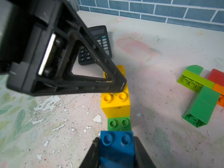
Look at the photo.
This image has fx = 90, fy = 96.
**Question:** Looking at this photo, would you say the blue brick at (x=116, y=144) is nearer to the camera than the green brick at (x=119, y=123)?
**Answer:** yes

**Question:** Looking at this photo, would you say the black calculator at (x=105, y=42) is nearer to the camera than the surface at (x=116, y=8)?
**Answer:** yes

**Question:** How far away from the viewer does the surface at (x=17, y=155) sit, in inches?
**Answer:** 8.5 in

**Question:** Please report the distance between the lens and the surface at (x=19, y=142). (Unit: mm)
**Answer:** 229 mm

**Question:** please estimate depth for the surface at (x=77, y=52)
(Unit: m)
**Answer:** 0.095 m

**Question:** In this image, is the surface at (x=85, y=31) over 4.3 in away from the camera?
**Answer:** no

